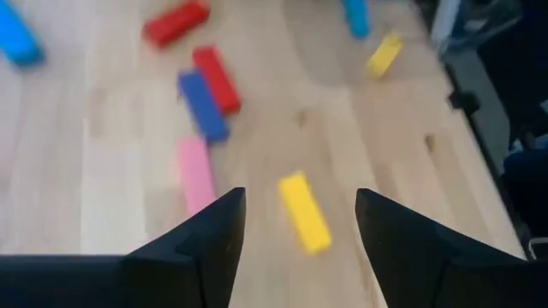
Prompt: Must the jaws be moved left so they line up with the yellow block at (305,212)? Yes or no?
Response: No.

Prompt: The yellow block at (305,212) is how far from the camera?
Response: The range from the camera to the yellow block at (305,212) is 257 millimeters.

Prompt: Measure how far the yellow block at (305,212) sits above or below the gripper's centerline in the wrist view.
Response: Measured in the wrist cam image, the yellow block at (305,212)'s vertical distance from the end effector's aim line is 81 millimeters down.

